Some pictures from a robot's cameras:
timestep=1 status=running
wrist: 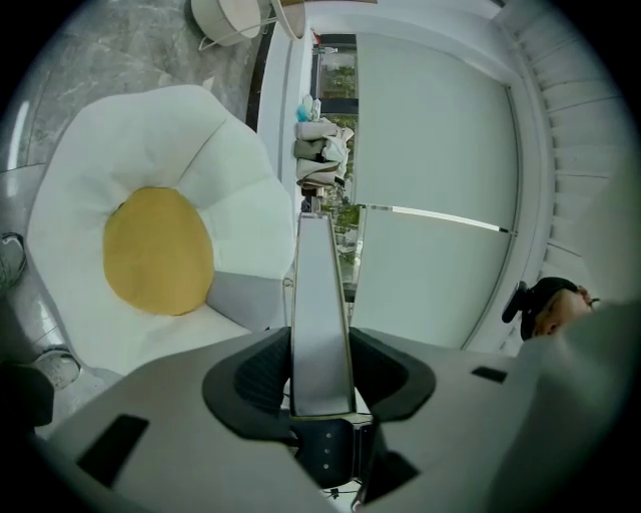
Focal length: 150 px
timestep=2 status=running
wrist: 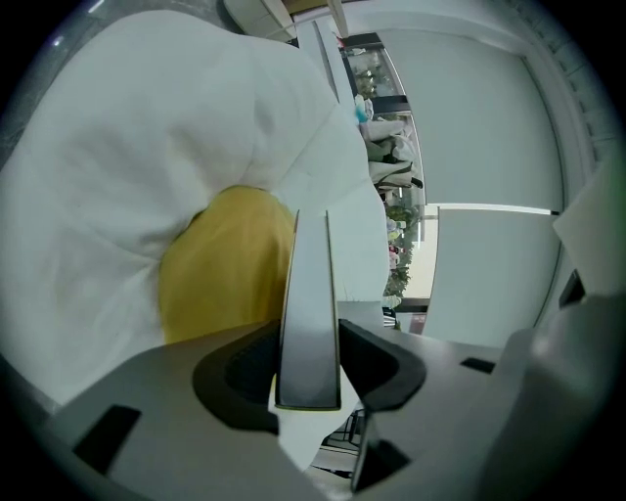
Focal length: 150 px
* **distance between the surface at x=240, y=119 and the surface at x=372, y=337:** 19 cm.
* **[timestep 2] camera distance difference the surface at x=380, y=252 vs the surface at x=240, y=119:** 43 cm.
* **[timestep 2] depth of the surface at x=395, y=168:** 70 cm.
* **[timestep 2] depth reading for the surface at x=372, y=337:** 7 cm.
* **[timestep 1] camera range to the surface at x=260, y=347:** 7 cm.
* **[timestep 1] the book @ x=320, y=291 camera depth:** 12 cm.
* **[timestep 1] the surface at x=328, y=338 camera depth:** 10 cm.
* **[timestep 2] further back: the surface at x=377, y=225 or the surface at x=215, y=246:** The surface at x=377, y=225.
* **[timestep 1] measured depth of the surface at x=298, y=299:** 11 cm.
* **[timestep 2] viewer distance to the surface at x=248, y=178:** 16 cm.
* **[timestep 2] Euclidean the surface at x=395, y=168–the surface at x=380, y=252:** 54 cm.
